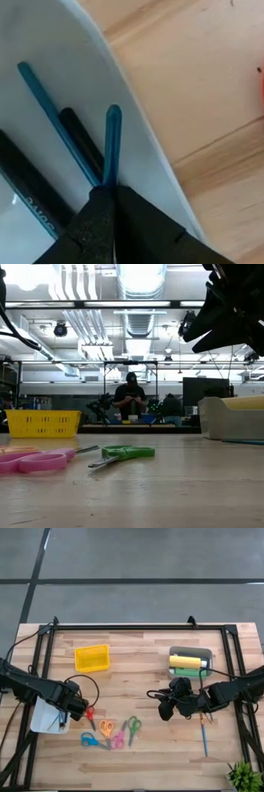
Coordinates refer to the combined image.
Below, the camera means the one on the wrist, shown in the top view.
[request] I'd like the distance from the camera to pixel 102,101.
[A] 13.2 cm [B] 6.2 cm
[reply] [A] 13.2 cm
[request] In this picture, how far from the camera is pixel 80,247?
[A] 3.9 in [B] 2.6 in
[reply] [B] 2.6 in
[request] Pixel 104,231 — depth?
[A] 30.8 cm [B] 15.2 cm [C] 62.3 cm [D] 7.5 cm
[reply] [D] 7.5 cm
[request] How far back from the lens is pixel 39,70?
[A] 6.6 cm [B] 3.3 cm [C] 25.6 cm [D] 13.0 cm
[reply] [D] 13.0 cm
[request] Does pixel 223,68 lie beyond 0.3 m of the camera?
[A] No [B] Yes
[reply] [A] No
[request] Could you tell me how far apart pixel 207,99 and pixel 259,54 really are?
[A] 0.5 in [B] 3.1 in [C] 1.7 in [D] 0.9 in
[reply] [D] 0.9 in
